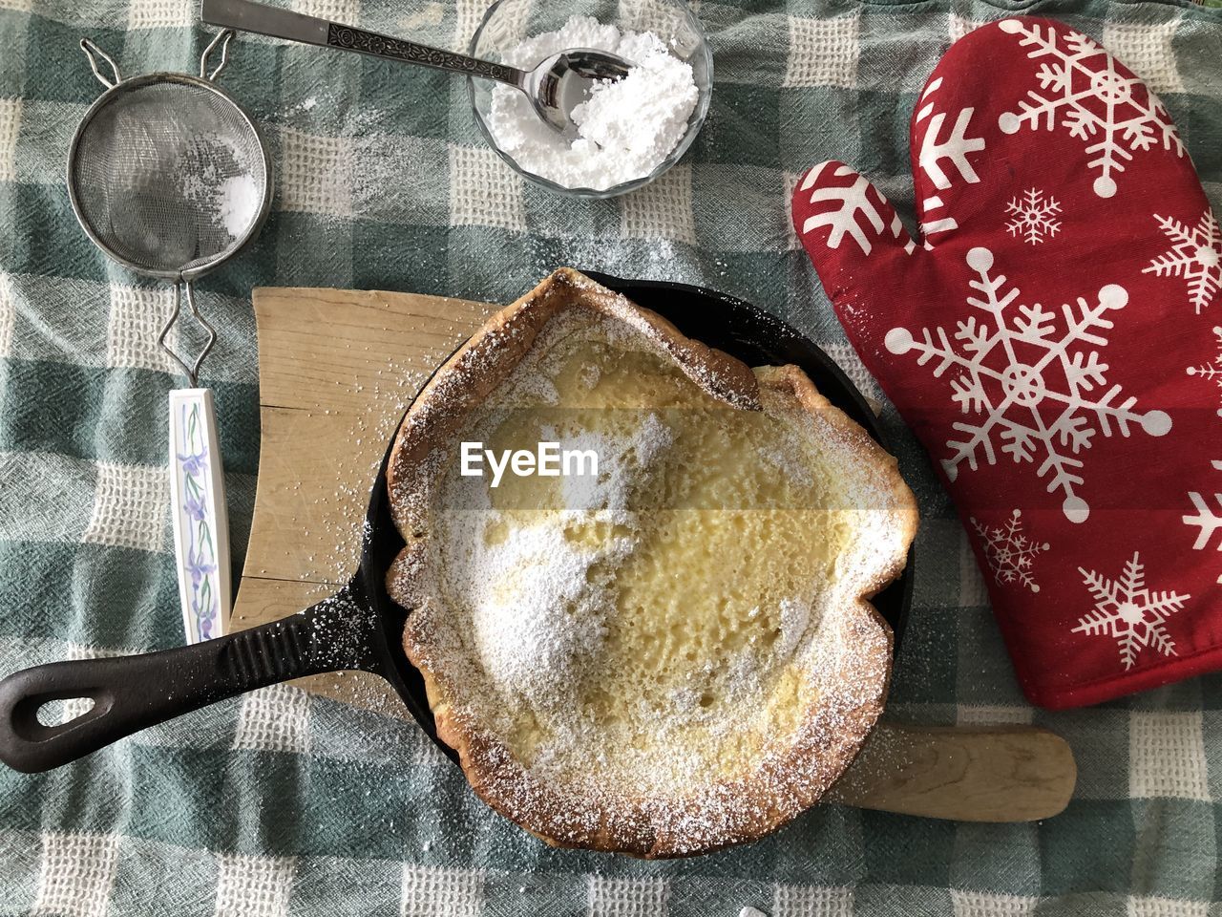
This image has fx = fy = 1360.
Query: Where along the depth axis is the mesh sieve at (170, 179), counting from the camera?
Result: around 66.7 centimetres
Query: Estimate the camera's range to the golden brown crust at (837, 671).
Result: around 56.8 centimetres
Query: Measure the straight-line distance from the golden brown crust at (837, 671) to the wooden cutting board at (341, 459).
Result: around 24.6 centimetres
